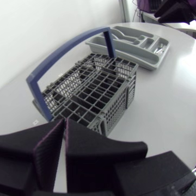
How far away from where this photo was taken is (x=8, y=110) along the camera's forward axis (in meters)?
0.40

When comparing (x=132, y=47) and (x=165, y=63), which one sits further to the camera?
(x=132, y=47)

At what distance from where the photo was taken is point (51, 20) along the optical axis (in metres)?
0.61

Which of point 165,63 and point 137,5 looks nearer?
point 165,63

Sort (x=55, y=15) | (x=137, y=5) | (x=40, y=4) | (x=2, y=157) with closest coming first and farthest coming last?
(x=2, y=157), (x=40, y=4), (x=55, y=15), (x=137, y=5)

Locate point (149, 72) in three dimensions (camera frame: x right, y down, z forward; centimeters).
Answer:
(19.6, -9.1, 42.9)

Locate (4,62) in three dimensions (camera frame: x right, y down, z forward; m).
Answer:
(-0.481, -0.181, 0.490)

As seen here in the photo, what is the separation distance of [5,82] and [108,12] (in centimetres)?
109.5

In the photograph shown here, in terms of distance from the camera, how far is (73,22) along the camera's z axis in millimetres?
745

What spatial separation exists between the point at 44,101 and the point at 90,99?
87mm

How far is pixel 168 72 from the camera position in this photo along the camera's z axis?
0.41 m

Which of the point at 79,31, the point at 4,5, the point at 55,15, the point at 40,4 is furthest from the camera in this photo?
the point at 79,31

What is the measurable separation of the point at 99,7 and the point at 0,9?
0.83 metres

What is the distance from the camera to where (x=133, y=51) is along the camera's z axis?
500mm

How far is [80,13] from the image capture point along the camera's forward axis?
0.76 m

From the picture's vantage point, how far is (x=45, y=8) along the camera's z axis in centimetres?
54.2

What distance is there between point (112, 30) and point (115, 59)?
0.45 meters

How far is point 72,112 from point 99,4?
3.554ft

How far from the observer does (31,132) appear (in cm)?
6.1

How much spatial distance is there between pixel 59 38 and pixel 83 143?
0.82 m

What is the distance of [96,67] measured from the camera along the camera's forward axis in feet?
0.97

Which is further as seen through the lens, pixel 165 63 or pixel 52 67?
pixel 52 67

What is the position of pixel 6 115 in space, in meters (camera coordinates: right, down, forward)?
(-0.355, 0.076, 0.385)
